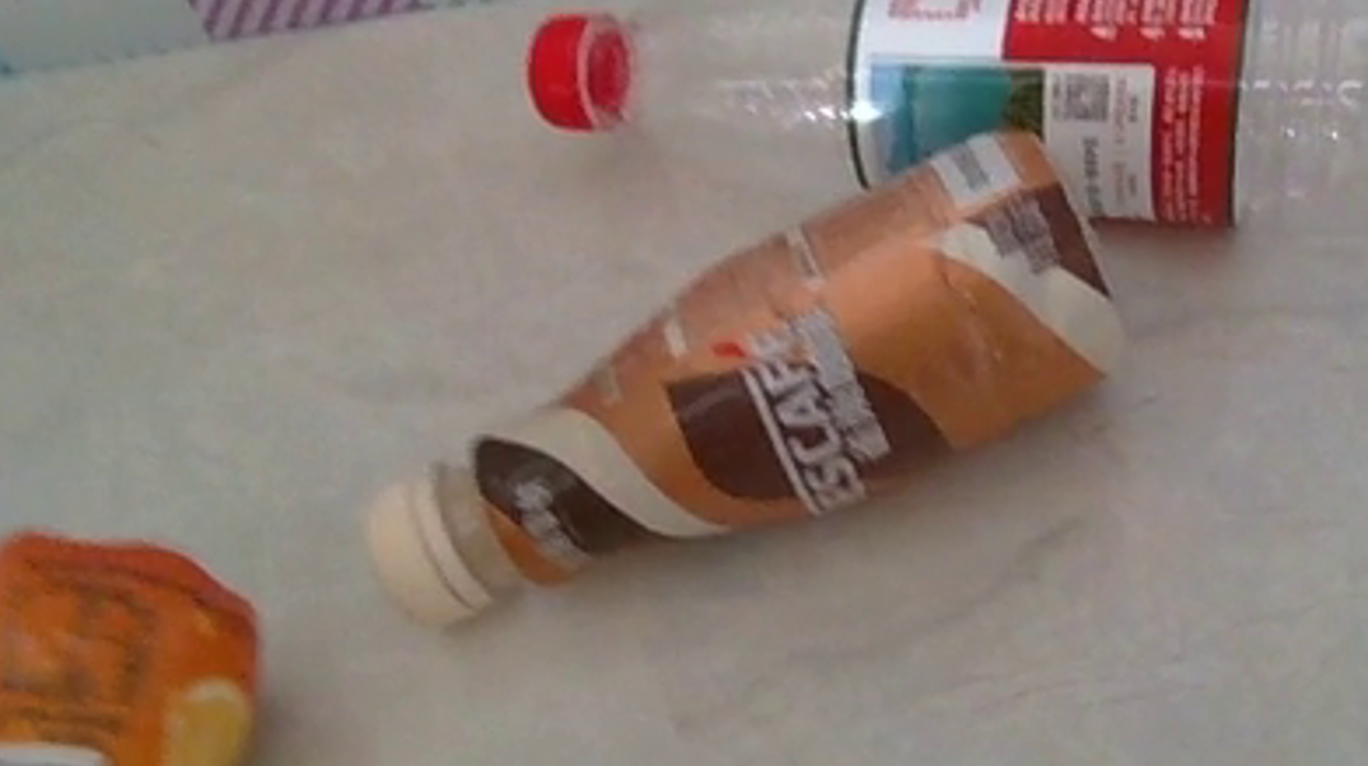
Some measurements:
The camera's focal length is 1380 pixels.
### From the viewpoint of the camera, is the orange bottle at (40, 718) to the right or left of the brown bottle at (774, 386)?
left

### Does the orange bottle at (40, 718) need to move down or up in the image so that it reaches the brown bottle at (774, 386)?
up

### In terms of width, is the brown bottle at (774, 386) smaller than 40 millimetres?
No

